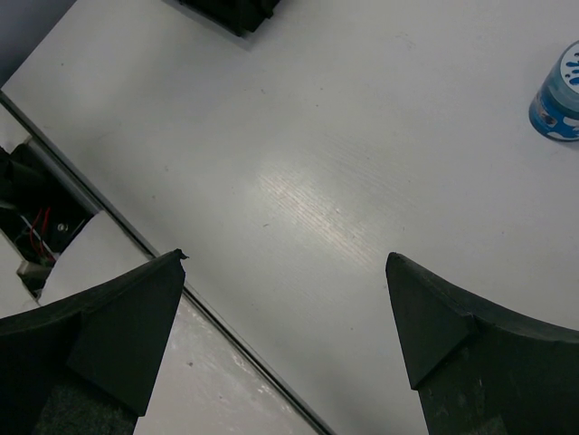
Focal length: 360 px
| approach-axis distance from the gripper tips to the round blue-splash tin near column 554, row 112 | 19 cm |
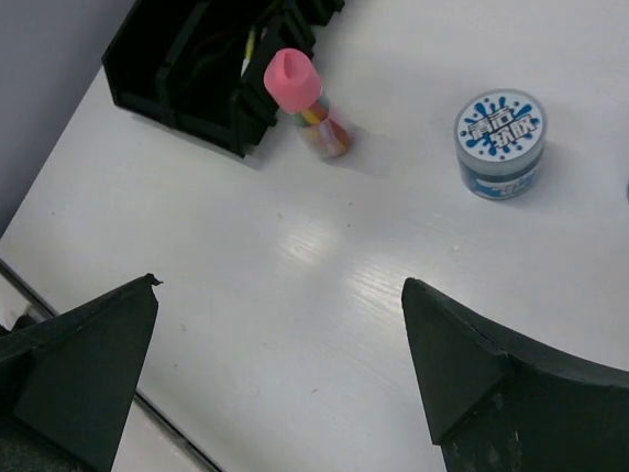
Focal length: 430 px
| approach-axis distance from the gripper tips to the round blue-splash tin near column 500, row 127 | 18 cm |
